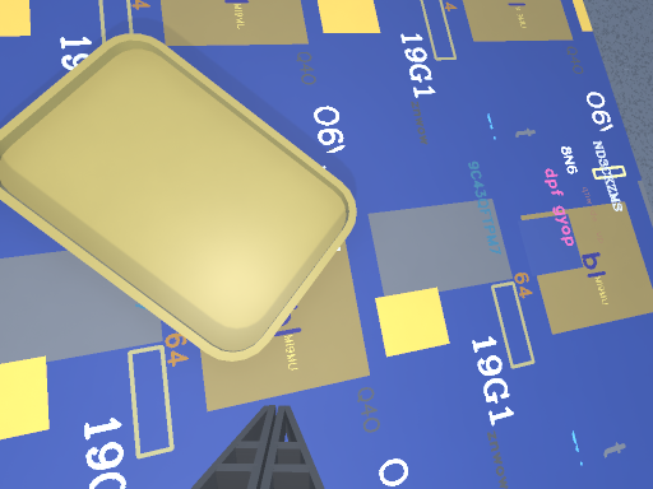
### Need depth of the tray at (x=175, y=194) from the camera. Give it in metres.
Roughly 0.292m.

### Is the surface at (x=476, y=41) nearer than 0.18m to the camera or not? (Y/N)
N.

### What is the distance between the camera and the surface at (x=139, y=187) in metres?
Roughly 0.287m.

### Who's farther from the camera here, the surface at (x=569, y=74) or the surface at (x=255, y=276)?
The surface at (x=569, y=74).

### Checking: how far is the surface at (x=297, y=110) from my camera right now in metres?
Roughly 0.330m.

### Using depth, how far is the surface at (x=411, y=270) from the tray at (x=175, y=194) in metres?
Roughly 0.203m.

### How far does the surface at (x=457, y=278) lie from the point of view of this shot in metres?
Roughly 0.327m.

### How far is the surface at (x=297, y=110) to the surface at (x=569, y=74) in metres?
Roughly 0.301m.

